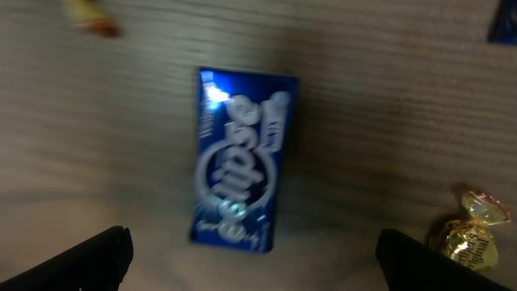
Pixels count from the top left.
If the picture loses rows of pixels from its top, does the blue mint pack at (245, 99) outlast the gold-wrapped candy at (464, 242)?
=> no
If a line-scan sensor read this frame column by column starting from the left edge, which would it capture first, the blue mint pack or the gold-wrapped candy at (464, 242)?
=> the blue mint pack
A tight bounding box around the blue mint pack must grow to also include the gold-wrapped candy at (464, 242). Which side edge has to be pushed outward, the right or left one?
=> right
